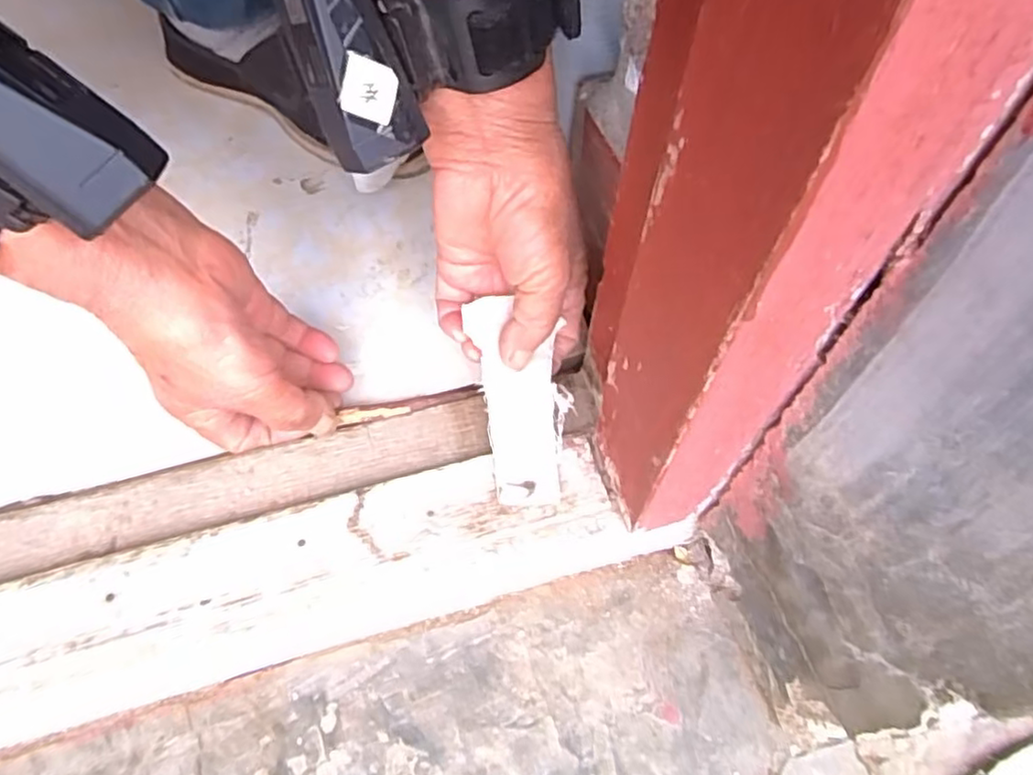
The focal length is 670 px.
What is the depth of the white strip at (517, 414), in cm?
31.4
